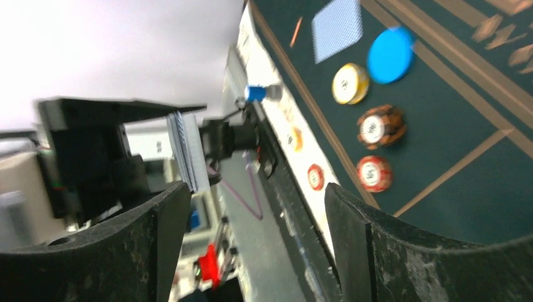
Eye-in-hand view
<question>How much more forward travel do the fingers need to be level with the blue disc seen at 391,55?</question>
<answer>16.1 centimeters</answer>
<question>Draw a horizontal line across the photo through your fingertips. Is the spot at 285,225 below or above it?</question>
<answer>below</answer>
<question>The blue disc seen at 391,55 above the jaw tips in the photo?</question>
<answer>yes</answer>
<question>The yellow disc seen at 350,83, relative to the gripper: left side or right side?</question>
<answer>right</answer>
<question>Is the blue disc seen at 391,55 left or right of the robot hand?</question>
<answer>right</answer>
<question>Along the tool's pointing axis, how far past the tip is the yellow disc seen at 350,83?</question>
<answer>17.5 centimeters</answer>
